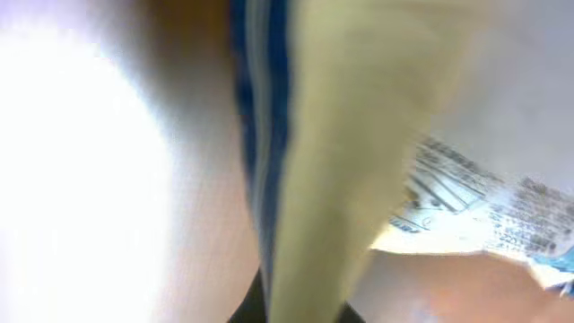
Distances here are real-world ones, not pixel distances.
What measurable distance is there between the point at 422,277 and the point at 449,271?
31 millimetres

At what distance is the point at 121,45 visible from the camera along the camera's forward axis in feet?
0.235

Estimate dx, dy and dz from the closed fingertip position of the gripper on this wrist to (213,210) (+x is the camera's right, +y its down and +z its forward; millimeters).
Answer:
(-28, -15, 21)

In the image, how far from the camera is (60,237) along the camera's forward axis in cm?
9.9

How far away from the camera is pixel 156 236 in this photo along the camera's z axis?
11.3 cm

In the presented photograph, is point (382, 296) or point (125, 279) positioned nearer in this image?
point (125, 279)

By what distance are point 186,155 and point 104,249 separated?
0.168 ft

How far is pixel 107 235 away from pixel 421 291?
0.843 feet

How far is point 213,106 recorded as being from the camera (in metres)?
0.090

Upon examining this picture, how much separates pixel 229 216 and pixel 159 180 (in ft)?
0.111

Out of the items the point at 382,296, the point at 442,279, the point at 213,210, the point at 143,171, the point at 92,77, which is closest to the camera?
the point at 92,77

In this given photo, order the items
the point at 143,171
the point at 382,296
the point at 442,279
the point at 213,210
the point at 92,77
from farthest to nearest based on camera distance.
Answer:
1. the point at 442,279
2. the point at 382,296
3. the point at 213,210
4. the point at 143,171
5. the point at 92,77

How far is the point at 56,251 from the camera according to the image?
4.02 inches

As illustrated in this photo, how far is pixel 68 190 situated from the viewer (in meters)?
0.090

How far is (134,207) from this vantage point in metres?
0.102

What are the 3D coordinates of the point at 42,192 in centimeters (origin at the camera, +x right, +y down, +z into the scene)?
(-7.3, 1.0, 8.7)

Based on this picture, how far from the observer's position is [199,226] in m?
0.118

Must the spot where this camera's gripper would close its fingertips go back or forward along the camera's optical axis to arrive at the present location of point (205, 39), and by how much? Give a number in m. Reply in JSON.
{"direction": "back", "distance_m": 0.017}

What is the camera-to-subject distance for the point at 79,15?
0.066 metres

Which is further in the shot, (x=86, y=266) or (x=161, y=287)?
(x=161, y=287)

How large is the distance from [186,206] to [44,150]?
0.153ft

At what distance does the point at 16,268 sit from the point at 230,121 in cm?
9.2

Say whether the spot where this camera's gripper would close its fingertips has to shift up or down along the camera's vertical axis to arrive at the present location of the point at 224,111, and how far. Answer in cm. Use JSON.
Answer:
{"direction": "up", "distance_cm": 5.0}

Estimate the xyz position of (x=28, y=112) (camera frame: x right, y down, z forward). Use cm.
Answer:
(-6.5, -1.2, 7.3)

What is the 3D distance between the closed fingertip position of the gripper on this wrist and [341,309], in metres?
0.041

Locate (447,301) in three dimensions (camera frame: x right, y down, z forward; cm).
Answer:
(16.9, 14.7, 30.0)

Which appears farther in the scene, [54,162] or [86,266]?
[86,266]
